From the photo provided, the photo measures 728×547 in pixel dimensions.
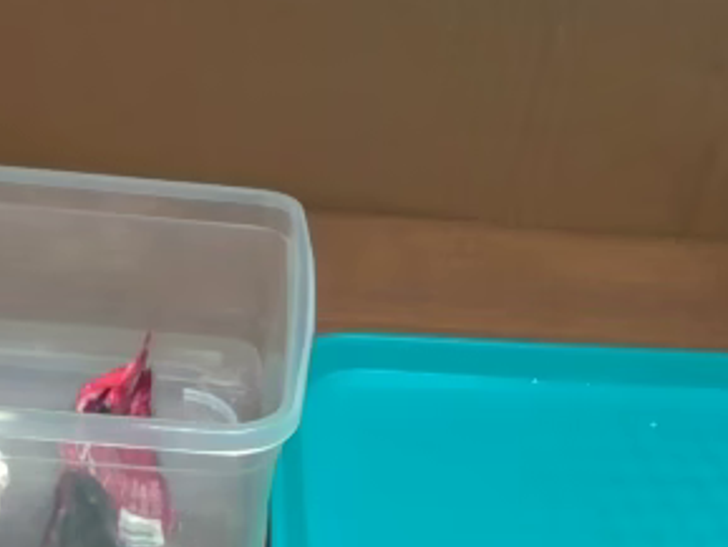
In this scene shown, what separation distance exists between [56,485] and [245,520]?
54 millimetres

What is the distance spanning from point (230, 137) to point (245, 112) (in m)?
0.02

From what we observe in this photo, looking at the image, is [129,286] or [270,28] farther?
[270,28]

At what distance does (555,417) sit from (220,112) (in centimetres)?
32.2

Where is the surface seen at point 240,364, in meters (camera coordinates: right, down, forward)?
(-0.062, 0.045, 0.401)

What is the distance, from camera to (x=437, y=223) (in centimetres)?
62.3

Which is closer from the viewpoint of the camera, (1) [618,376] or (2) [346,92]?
(1) [618,376]

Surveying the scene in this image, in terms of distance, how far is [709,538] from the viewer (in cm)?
35.1

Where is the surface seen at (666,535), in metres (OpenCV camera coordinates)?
(0.125, 0.110, 0.349)

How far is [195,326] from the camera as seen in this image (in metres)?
0.39

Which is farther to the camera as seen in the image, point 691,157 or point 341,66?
point 691,157

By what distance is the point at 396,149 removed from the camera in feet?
1.99

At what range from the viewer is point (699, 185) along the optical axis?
639 millimetres

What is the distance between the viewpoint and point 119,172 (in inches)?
23.75

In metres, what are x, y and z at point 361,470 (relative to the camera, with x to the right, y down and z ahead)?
(-0.002, 0.087, 0.358)

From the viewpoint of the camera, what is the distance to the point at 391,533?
32.8 cm

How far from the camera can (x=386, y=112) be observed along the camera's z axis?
0.59m

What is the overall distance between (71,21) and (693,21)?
420mm

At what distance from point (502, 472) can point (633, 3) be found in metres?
0.35

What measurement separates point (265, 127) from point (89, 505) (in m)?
0.41

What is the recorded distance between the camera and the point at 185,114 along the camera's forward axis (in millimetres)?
585

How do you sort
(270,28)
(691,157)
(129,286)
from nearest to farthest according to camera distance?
(129,286), (270,28), (691,157)

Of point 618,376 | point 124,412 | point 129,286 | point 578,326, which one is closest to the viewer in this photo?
point 124,412
